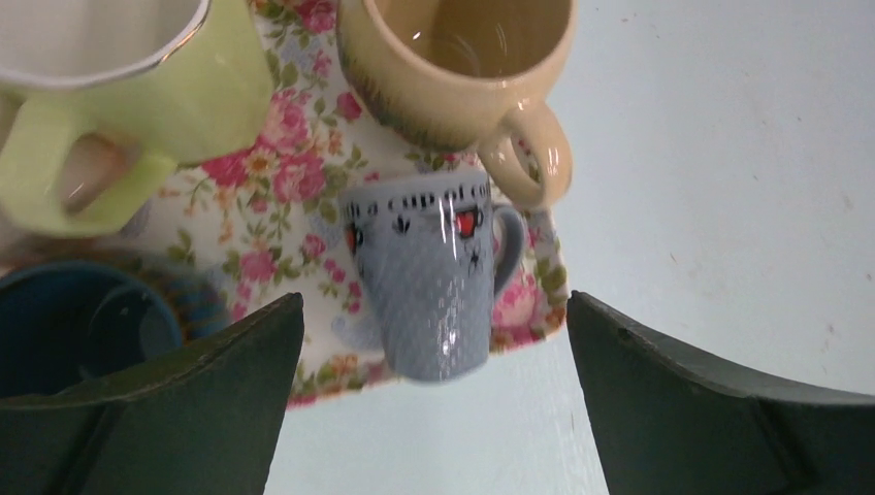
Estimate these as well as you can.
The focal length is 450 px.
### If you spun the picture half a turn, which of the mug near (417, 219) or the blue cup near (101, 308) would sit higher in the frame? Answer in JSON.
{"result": "the blue cup"}

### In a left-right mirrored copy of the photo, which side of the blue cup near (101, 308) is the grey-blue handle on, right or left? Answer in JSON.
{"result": "left"}

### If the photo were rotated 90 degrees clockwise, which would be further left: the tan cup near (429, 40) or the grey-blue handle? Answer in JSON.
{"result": "the grey-blue handle"}

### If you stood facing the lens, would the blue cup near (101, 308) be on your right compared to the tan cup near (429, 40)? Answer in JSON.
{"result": "yes"}

